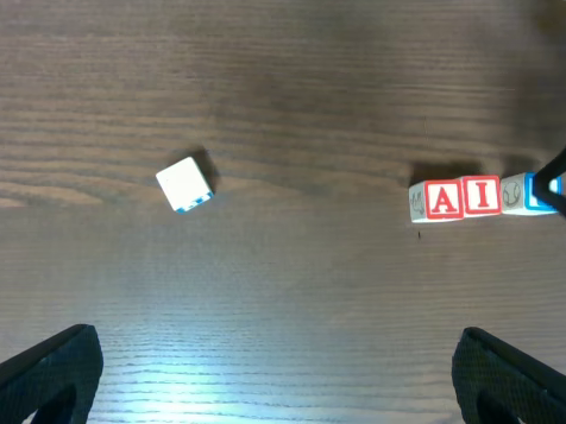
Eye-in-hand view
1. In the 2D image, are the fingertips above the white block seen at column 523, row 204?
No.
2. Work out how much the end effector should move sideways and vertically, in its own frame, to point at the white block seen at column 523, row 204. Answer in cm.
Right 18.7 cm; down 5.0 cm.
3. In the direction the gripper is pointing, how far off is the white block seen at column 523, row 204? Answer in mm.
189 mm.
